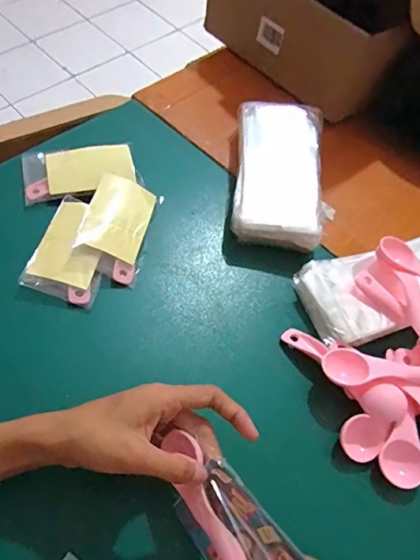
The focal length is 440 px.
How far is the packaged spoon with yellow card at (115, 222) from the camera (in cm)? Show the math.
Endpoints: (130, 180), (99, 271)
True size ~ 9.5 cm
Size in pixels = sqrt((130 - 99)**2 + (271 - 180)**2) = 96 px
Depth = focal length * true size / size in pixels = 440 * 9.5 / 96 = 43.5 cm
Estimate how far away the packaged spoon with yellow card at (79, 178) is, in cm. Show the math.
Endpoints: (22, 180), (134, 164)
True size ~ 12.2 cm
Size in pixels = sqrt((134 - 22)**2 + (180 - 164)**2) = 113 px
Depth = focal length * true size / size in pixels = 440 * 12.2 / 113 = 47.5 cm
